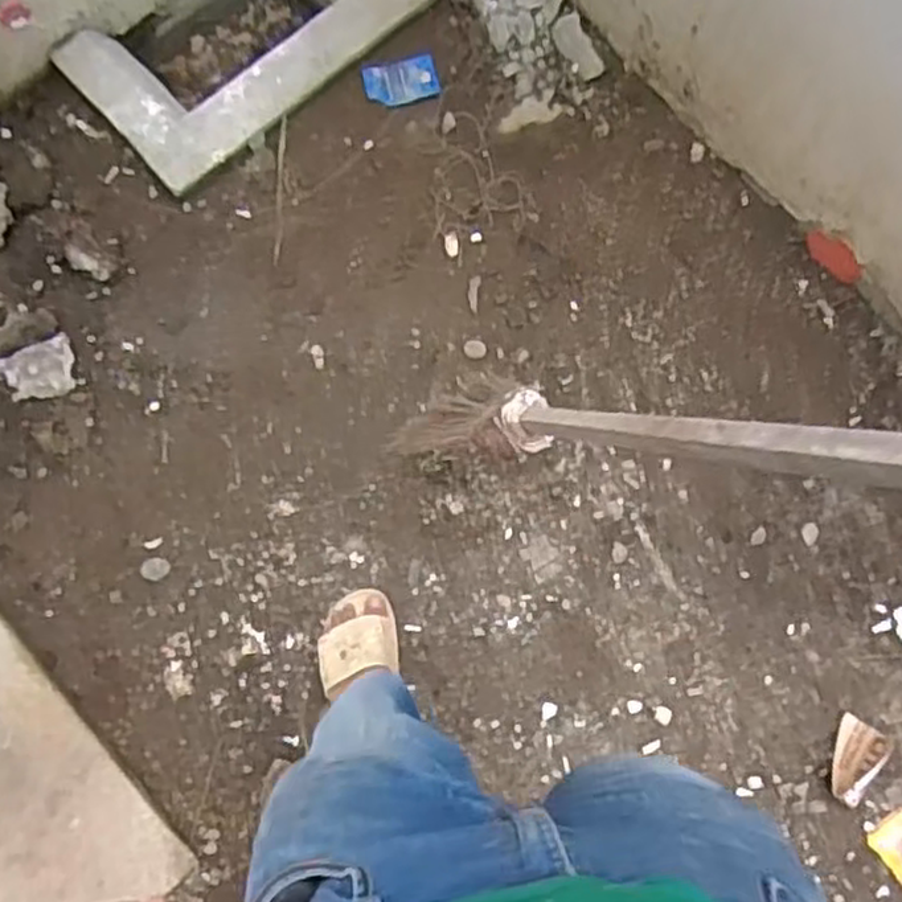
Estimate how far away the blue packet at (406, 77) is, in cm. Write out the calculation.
Edges: (364, 91), (438, 74)
True size ≈ 13.1 cm
Size in the image = sqrt((438 - 364)^2 + (91 - 74)^2) = 76 px
Focal length ≈ 910 px
Depth = focal length * true size / size in the image = 910 * 13.1 / 76 = 156.9 cm
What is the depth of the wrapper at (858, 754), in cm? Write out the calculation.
Edges: (876, 729), (834, 797)
True size ≈ 12.3 cm
Size in the image = sqrt((876 - 834)^2 + (797 - 729)^2) = 80 px
Depth = focal length * true size / size in the image = 910 * 12.3 / 80 = 139.9 cm
